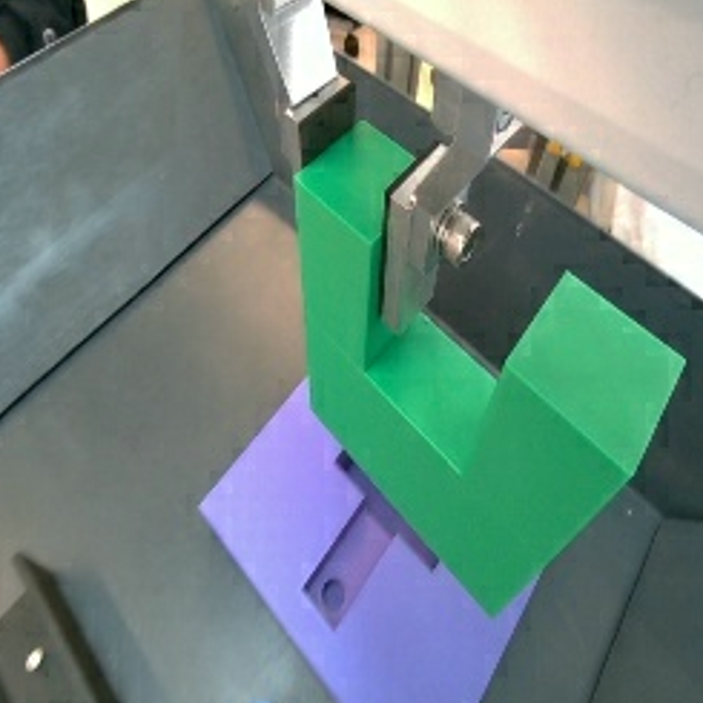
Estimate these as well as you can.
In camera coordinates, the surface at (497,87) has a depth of 6.6 cm.
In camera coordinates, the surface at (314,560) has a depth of 34.6 cm.
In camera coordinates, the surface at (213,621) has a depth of 37.5 cm.
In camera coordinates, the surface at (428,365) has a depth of 15.3 cm.
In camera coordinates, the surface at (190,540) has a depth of 40.2 cm.
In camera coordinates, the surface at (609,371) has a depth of 10.0 cm.
